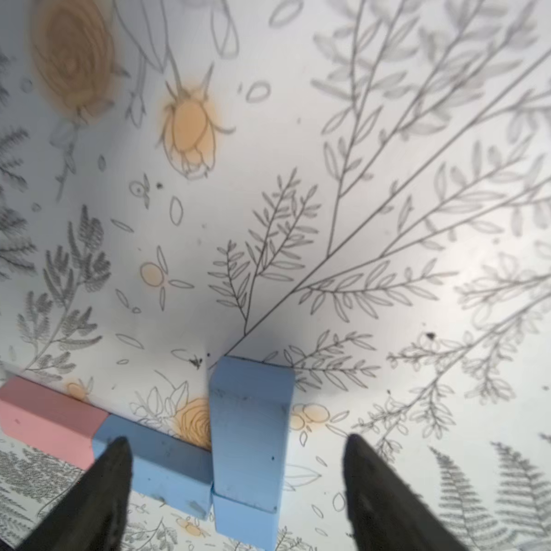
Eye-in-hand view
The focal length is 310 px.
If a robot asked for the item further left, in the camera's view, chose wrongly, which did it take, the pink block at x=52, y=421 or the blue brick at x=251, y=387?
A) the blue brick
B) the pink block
A
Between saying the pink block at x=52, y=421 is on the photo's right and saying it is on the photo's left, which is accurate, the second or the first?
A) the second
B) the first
A
